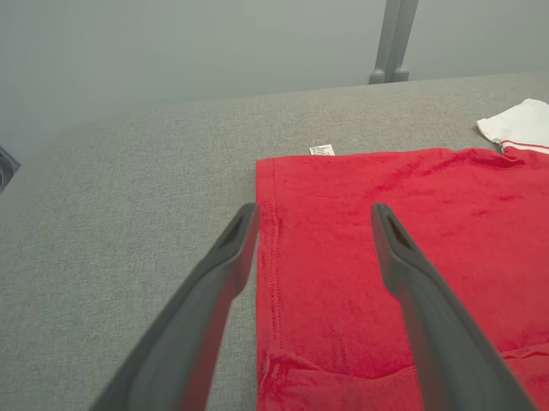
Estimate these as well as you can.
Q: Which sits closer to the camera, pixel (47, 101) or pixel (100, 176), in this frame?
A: Pixel (100, 176).
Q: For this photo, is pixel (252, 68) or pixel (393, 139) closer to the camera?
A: Pixel (393, 139).
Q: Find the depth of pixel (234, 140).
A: 32.7 centimetres.
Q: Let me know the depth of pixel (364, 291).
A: 20.7 centimetres.
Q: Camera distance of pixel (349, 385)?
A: 16.3 centimetres.
